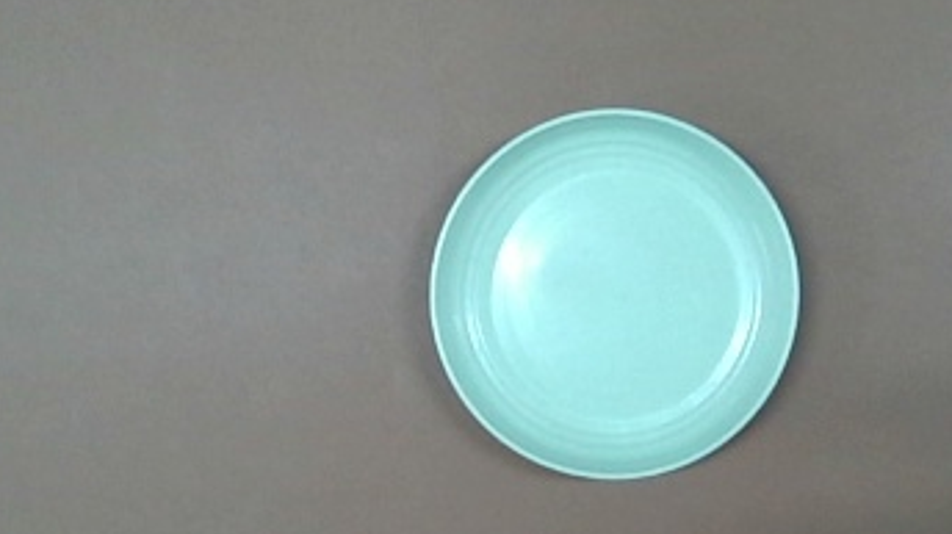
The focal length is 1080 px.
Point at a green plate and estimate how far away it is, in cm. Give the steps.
Position in the image: (615, 258)
Edges: (433, 294), (798, 294)
Apparent span = 798 - 433 = 365 px
Real span: about 19.9 cm
Depth = focal length * real span / apparent span = 1080 * 19.9 / 365 = 58.9 cm
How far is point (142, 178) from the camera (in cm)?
61.1
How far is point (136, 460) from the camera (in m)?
0.629
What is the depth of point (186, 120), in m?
0.606
